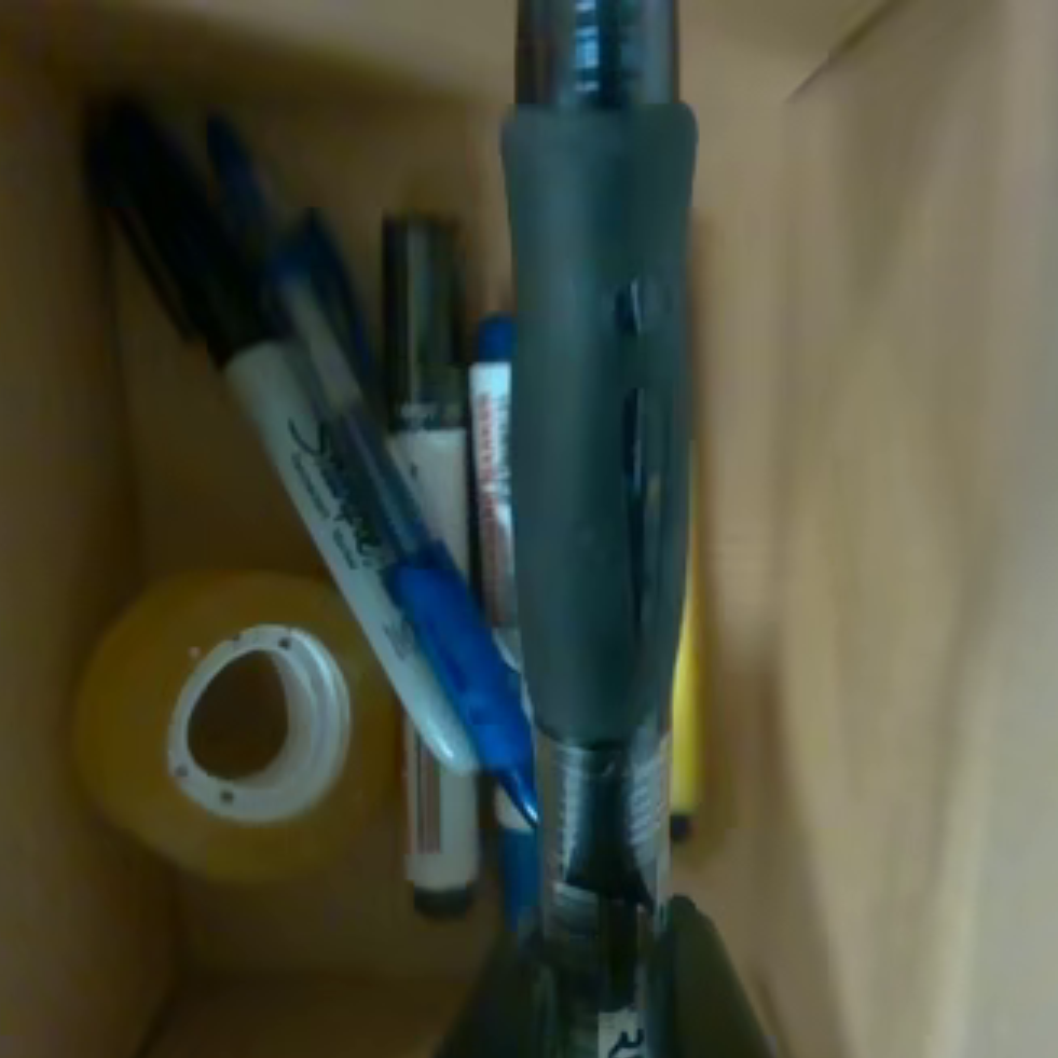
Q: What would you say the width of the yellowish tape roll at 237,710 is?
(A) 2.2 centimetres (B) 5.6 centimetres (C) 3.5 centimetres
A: B
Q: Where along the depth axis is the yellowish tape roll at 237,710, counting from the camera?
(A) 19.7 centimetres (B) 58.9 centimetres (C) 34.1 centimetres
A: A
